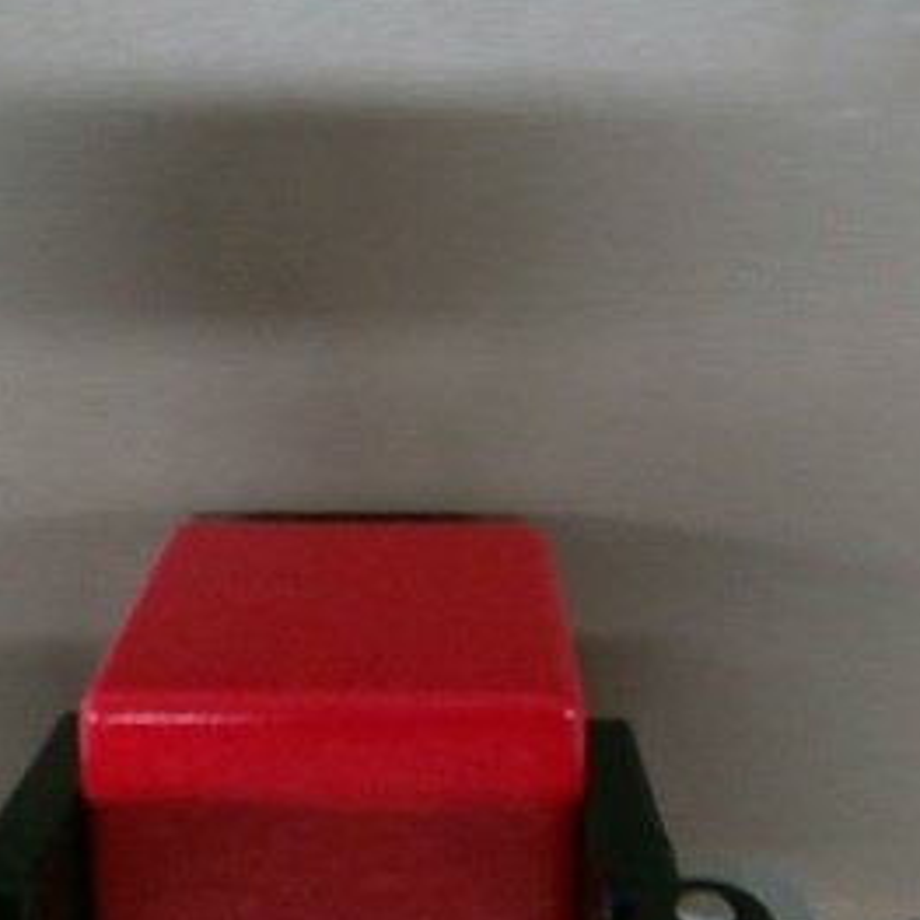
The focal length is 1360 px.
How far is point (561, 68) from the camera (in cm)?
16.9
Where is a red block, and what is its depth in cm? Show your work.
Position in the image: (334, 718)
Edge pixels: (92, 811), (575, 811)
Size in pixels = 575 − 92 = 483 px
Actual size ≈ 4.8 cm
Depth = focal length × actual size ÷ size in pixels = 1360 × 4.8 ÷ 483 = 13.5 cm
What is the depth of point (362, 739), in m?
0.133
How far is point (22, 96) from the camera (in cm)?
16.9
